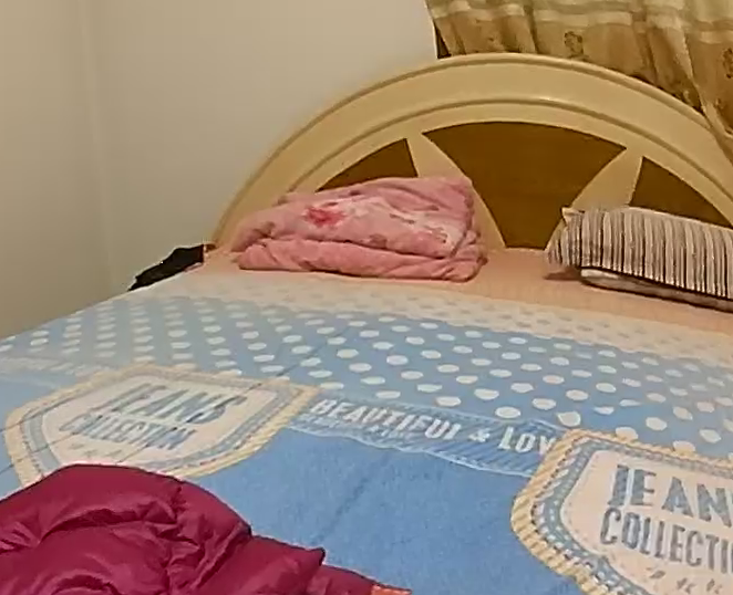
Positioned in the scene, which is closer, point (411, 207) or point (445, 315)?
point (445, 315)

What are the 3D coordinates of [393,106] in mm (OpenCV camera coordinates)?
(104, -546, 1908)

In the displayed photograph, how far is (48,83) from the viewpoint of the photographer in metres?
2.027

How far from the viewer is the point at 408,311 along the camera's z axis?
3.902 ft

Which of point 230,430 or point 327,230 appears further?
point 327,230

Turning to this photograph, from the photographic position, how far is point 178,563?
1.058 feet

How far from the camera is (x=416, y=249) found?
1513mm

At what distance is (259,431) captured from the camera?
2.245ft

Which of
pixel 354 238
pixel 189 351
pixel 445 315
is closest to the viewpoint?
pixel 189 351

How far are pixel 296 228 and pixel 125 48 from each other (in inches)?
44.38

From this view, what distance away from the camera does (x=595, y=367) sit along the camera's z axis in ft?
3.088

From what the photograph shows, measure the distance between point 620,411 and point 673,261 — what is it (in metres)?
0.789

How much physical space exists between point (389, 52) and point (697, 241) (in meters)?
0.990

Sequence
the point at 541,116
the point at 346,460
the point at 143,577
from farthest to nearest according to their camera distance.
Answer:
the point at 541,116 → the point at 346,460 → the point at 143,577

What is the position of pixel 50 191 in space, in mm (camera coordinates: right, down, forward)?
(-1014, -386, 2066)

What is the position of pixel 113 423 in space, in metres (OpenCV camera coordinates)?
(-0.279, 0.137, 0.703)

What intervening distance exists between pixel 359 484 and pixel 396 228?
3.310 feet

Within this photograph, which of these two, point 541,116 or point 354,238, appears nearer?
point 354,238

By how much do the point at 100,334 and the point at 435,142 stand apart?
116.7cm

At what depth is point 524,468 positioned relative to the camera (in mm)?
637

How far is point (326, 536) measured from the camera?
19.87 inches

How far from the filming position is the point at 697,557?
0.503m

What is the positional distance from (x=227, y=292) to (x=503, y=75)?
101.4cm
